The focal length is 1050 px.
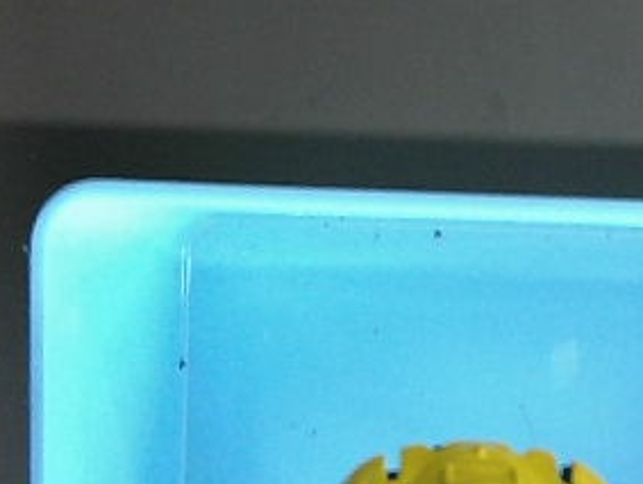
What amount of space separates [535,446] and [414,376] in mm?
43

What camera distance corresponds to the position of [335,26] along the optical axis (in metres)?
0.322

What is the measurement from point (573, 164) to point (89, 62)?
152 millimetres

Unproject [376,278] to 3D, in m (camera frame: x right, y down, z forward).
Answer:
(0.017, 0.011, 0.324)

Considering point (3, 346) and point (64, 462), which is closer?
point (64, 462)

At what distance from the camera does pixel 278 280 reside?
0.328 meters

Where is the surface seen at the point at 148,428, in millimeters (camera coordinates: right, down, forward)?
(-50, 54, 306)

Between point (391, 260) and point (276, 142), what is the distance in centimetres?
5.1

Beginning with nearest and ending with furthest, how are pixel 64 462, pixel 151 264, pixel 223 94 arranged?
pixel 64 462, pixel 151 264, pixel 223 94

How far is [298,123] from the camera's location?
0.325 m

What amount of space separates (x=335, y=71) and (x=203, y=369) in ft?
0.333

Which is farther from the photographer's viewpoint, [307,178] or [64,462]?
[307,178]

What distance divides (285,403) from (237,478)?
29 millimetres

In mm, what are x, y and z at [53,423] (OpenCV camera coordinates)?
(-60, 41, 238)

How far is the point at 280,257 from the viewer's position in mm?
327

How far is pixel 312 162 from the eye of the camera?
0.325 metres

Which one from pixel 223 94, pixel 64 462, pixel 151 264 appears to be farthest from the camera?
pixel 223 94

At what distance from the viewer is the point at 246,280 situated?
1.079 ft

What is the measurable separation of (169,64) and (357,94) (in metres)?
0.059

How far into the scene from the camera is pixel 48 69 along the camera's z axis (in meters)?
0.332

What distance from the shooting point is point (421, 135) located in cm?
32.1

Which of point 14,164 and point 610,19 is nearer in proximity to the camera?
point 610,19

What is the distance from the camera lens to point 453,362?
1.060 ft
